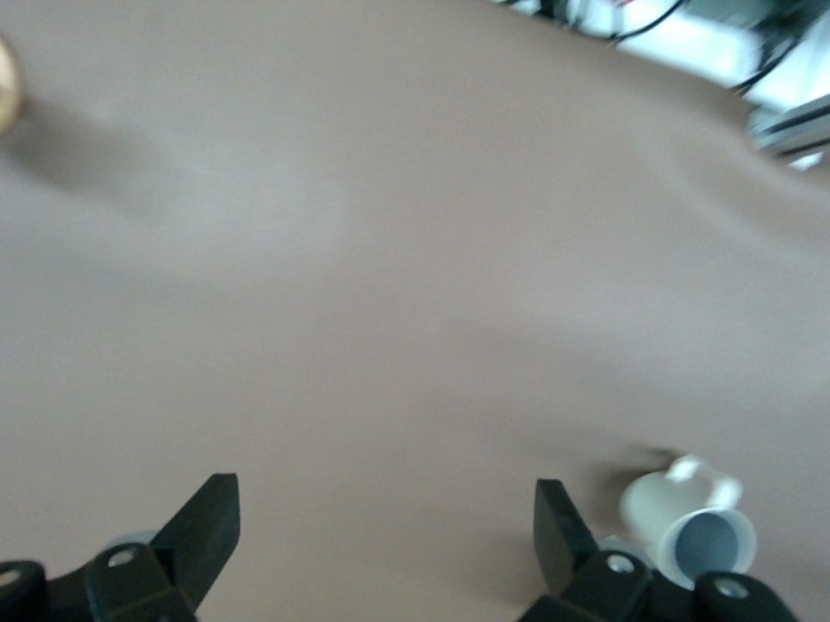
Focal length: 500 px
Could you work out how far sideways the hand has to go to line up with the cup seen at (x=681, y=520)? Right: 26.0 cm.
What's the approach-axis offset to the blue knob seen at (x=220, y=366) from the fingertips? I'd need a view that shows the blue knob, and this one doesn't.
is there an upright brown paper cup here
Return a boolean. False
